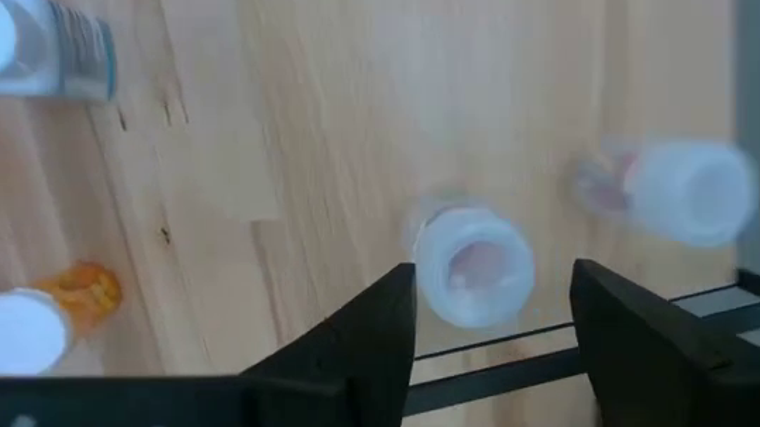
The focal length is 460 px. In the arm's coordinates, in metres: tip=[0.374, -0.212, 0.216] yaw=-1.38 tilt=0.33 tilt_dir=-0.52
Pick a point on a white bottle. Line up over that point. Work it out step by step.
White bottle: pixel (52, 41)
Spot straight below the gripper: (465, 257)
Error right in the picture: about -0.169 m
Error up in the picture: about 0.083 m
Picture right, in the arm's axes = (cos(yaw), sin(yaw)) = (cos(-1.38), sin(-1.38)) = (0.190, -0.982)
Picture up, in the arm's axes = (-sin(yaw), cos(yaw)) = (0.982, 0.190)
Move = error right * picture right + error up * picture up = -0.169 * (0.190, -0.982) + 0.083 * (0.982, 0.190) = (0.049, 0.182) m
New position = tip + move = (0.374, -0.212) + (0.049, 0.182) = (0.423, -0.030) m
Length of the move = sqrt(0.049^2 + 0.182^2) = 0.188 m
Lined up to begin with (within 0.02 m)? 0.188 >= 0.02, so no
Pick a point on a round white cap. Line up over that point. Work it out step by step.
Round white cap: pixel (2, 19)
Spot straight below the gripper: (465, 257)
Error right in the picture: about -0.176 m
Error up in the picture: about 0.087 m
Picture right, in the arm's axes = (cos(yaw), sin(yaw)) = (cos(-1.38), sin(-1.38)) = (0.190, -0.982)
Picture up, in the arm's axes = (-sin(yaw), cos(yaw)) = (0.982, 0.190)
Move = error right * picture right + error up * picture up = -0.176 * (0.190, -0.982) + 0.087 * (0.982, 0.190) = (0.052, 0.189) m
New position = tip + move = (0.374, -0.212) + (0.052, 0.189) = (0.426, -0.023) m
Length of the move = sqrt(0.052^2 + 0.189^2) = 0.196 m
Lined up to begin with (within 0.02 m)? 0.196 >= 0.02, so no
